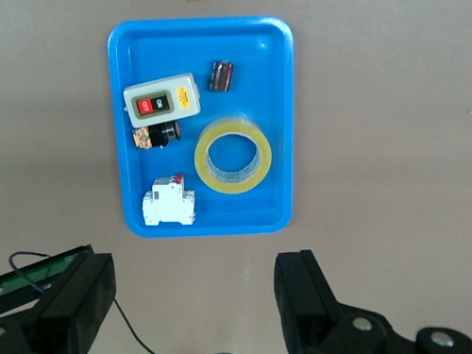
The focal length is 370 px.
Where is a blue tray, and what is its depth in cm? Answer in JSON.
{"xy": [146, 49], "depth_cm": 54.5}
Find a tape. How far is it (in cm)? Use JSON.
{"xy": [225, 181], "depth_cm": 55.0}
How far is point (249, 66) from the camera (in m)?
0.553
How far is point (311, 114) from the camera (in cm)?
57.1
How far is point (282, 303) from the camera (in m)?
0.150
